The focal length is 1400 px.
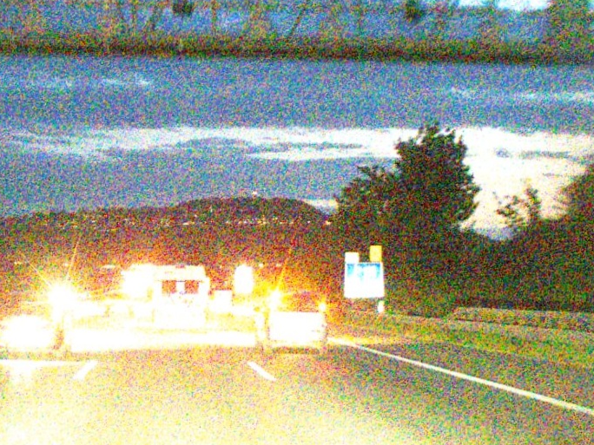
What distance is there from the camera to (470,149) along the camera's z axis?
81316 millimetres

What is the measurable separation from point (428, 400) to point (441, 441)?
19.3ft

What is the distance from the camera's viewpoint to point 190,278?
50.6m

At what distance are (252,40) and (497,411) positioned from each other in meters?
7.07

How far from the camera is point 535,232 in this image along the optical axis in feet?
200

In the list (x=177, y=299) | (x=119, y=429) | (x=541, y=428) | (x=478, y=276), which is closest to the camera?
(x=119, y=429)

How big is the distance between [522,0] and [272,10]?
15.4ft

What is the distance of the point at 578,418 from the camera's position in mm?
18558

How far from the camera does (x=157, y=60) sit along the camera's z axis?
23862mm

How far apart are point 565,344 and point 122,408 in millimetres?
18067

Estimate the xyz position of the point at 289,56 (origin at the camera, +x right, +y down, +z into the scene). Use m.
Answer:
(-0.14, -2.68, 24.04)

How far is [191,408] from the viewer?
18735 millimetres

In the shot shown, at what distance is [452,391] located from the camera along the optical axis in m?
23.4

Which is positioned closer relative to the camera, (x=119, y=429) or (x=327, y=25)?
(x=119, y=429)

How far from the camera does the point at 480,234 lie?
3118 inches

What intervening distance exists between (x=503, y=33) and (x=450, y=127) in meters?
58.2

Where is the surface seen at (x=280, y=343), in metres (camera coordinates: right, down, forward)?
(-0.42, 2.91, 35.60)

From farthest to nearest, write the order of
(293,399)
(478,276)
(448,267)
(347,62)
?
(448,267) > (478,276) > (347,62) > (293,399)

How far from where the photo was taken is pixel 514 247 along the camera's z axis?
65346 millimetres

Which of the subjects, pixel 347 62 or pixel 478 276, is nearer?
pixel 347 62

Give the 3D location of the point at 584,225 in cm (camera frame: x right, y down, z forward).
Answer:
(995, 14, 4989)

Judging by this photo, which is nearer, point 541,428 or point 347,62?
point 541,428

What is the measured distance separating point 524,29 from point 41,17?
26.9 ft
